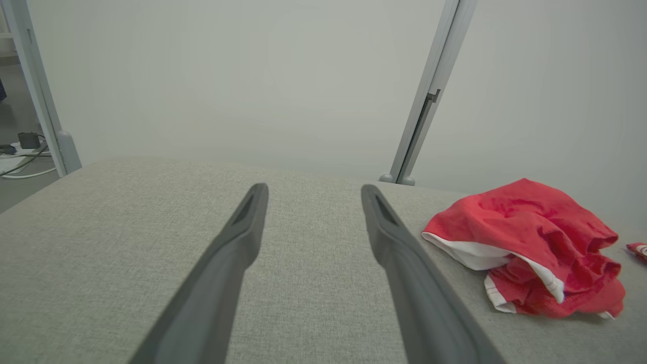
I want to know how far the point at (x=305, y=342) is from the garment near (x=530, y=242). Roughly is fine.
The point at (x=305, y=342) and the garment near (x=530, y=242) are 21 centimeters apart.
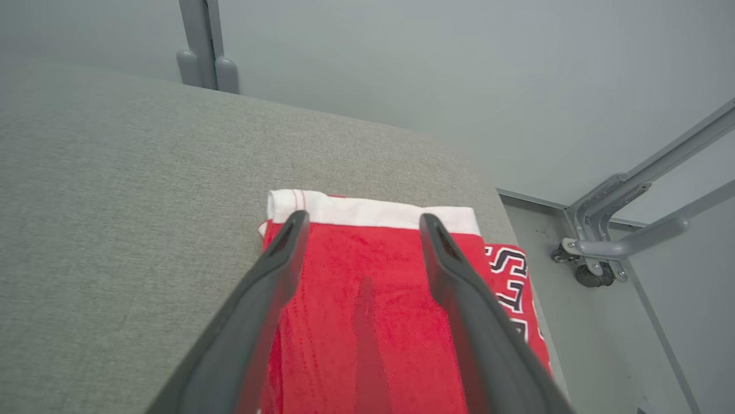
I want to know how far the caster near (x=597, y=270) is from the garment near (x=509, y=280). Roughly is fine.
The caster near (x=597, y=270) and the garment near (x=509, y=280) are 77 centimeters apart.
